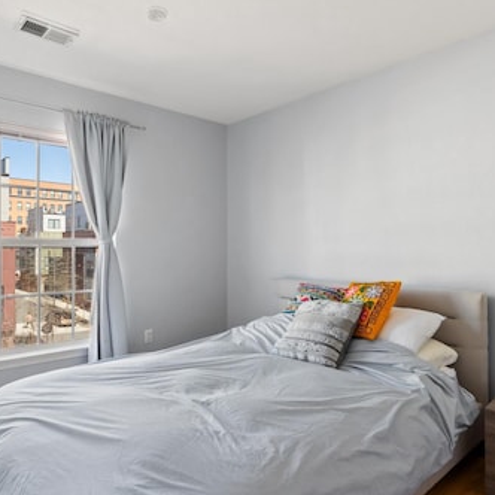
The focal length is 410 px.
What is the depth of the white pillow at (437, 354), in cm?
232.4
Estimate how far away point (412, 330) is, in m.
2.363
